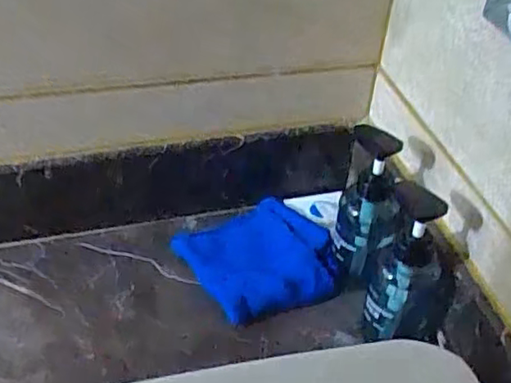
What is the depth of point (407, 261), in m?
0.566
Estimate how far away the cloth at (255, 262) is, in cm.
70.1
